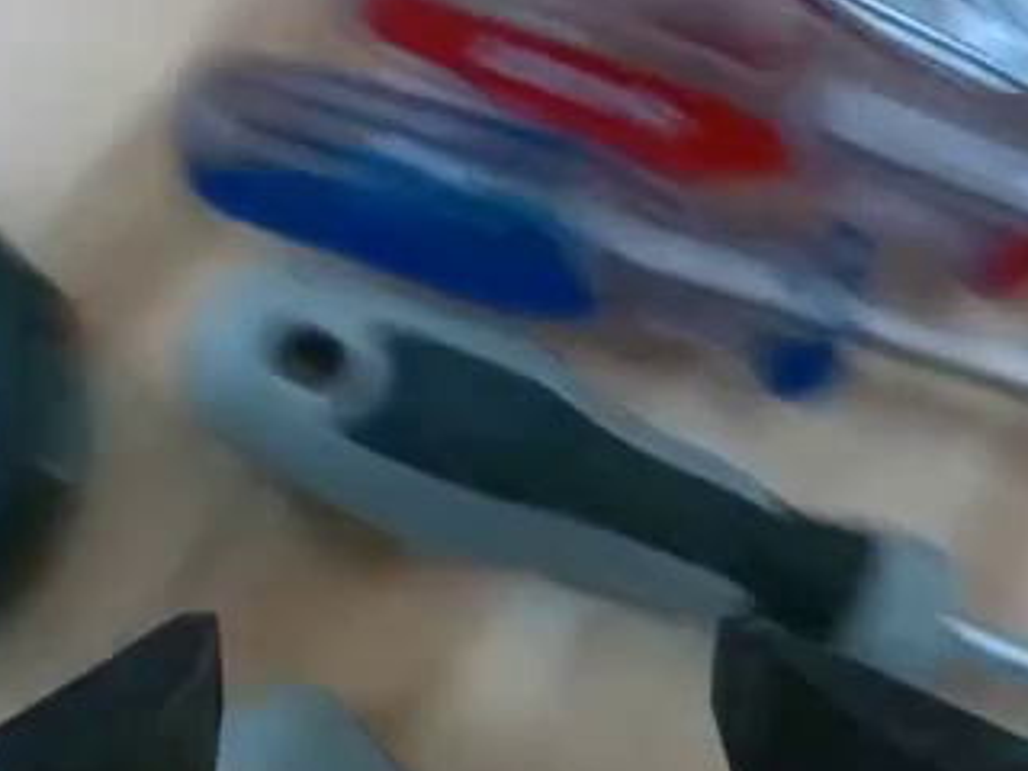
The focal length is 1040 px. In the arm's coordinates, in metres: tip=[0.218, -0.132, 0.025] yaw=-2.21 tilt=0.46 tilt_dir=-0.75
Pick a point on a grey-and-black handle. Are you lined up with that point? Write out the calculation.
Grey-and-black handle: pixel (416, 416)
Spot straight below the gripper: (439, 640)
Offset right in the image ≈ -0.005 m
Offset up in the image ≈ 0.026 m
Image right, in the arm's axes = (cos(yaw), sin(yaw)) = (cos(-2.21), sin(-2.21)) = (-0.597, -0.803)
Image up, in the arm's axes = (-sin(yaw), cos(yaw)) = (0.803, -0.597)
Move = offset right × image right + offset up × image up = -0.005 × (-0.597, -0.803) + 0.026 × (0.803, -0.597) = (0.024, -0.012) m
Goal = tip + move = (0.218, -0.132) + (0.024, -0.012) = (0.242, -0.144) m
Length of the move = √(0.024² + (-0.012)²) = 0.027 m
Lined up (within 0.02 m)? 0.027 ≥ 0.02, so no
